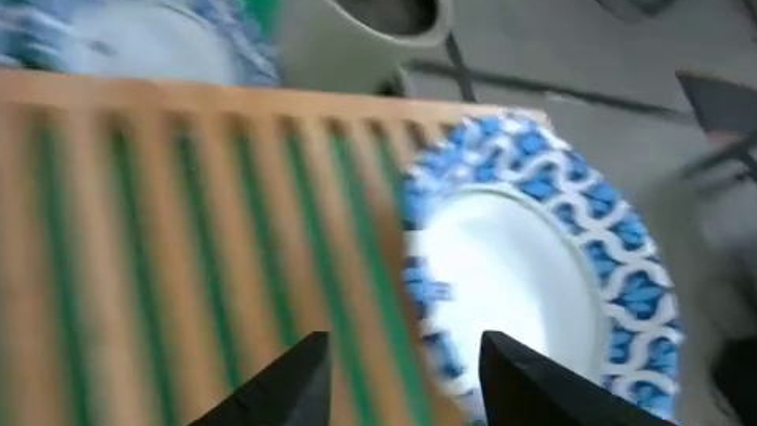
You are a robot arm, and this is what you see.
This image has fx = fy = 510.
Measure the sideways offset of the slats at x=369, y=286 from the jaws. (in centimetres) Return JSON. Positive means right. Answer: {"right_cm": -1.0}
If we only count the gripper's forward direction, how far is the slats at x=369, y=286 from the fingertips in centimetres? Return JSON. Answer: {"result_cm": 14.6}
